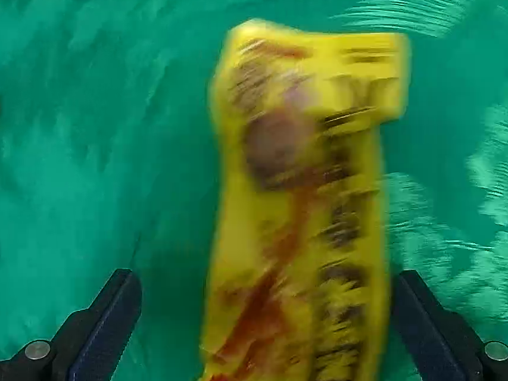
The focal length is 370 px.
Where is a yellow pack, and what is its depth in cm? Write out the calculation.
Location: (301, 247)
Edge pixels: (212, 246), (388, 261)
Apparent span = sqrt((388 - 212)**2 + (261 - 246)**2) = 177 px
Real span ~ 6.3 cm
Depth = focal length * real span / apparent span = 370 * 6.3 / 177 = 13.2 cm
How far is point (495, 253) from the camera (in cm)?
10.7
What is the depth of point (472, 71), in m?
0.12
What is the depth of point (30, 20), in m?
0.20
